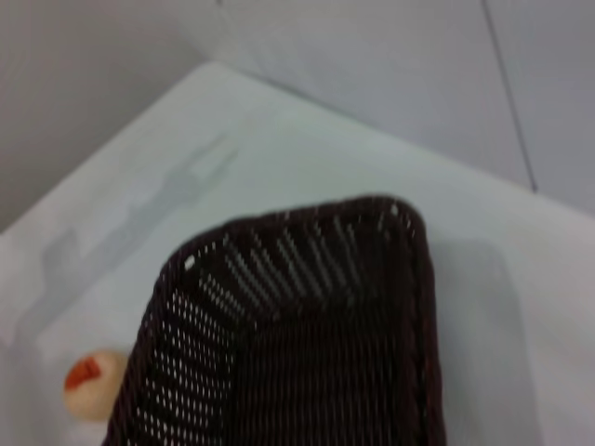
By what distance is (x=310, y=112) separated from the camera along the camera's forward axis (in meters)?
0.678

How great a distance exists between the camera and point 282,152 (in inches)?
25.50

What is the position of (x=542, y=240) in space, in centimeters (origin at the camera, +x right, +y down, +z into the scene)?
(18.0, 1.2, 42.8)

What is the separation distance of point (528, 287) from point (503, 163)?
4.22 inches

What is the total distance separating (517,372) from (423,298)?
102 mm

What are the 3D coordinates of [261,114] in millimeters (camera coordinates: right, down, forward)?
(-54, -141, 725)

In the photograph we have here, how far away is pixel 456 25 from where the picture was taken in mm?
370

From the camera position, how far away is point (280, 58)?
2.163ft

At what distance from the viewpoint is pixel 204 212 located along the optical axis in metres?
0.640

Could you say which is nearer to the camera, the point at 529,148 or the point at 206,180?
the point at 529,148

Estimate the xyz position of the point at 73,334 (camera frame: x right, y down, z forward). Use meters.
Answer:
(-0.243, 0.117, 0.602)

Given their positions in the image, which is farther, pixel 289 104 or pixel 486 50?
pixel 289 104

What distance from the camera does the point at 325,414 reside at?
0.400m

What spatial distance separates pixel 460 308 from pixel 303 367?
12.7 centimetres

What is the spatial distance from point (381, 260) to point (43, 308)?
440 mm

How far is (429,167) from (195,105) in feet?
1.386

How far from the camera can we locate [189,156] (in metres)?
0.736

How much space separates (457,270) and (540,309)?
69 millimetres

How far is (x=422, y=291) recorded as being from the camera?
330 millimetres

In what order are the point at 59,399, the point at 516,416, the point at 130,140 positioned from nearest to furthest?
the point at 516,416, the point at 59,399, the point at 130,140

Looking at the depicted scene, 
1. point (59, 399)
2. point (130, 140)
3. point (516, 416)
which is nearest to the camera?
point (516, 416)

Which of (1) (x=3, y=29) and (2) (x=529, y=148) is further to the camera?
(1) (x=3, y=29)

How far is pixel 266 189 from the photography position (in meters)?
0.616
